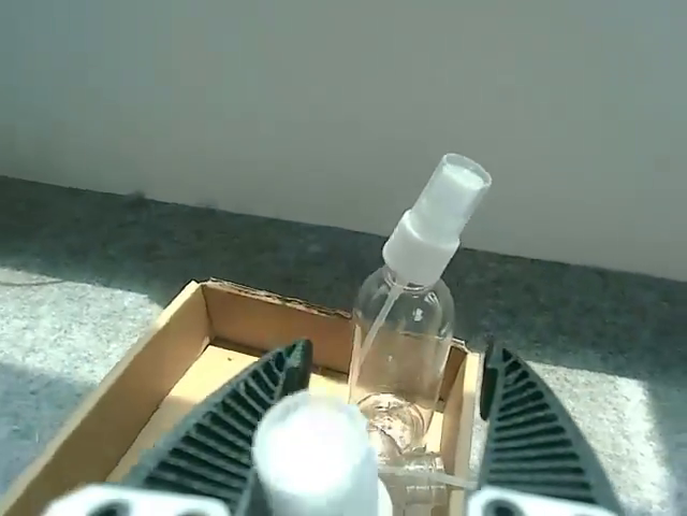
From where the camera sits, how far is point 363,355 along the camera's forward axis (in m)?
0.201

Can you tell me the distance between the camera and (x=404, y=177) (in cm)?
34.5

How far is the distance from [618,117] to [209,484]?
30.6 cm

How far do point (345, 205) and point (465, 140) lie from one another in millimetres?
101

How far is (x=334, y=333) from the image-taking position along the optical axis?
25.6 centimetres

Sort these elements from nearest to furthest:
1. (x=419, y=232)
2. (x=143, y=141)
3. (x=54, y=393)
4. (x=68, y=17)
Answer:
(x=419, y=232)
(x=54, y=393)
(x=68, y=17)
(x=143, y=141)

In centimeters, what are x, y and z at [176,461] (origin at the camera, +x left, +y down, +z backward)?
(3.0, 3.4, -8.2)

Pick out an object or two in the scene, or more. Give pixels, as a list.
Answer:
- blurred white cap (317, 453)

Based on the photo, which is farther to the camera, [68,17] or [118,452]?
[68,17]

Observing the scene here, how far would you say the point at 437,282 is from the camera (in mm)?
178

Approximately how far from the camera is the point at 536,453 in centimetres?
8.6

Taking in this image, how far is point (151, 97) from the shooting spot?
1.136 ft

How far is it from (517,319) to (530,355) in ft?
0.094

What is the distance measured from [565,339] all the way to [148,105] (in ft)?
1.066

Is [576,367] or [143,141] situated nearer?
[576,367]

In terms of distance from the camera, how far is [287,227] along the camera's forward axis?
376 mm

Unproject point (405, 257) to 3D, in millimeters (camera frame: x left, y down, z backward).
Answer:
(-17, 0, -169)

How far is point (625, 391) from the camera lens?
0.887 ft
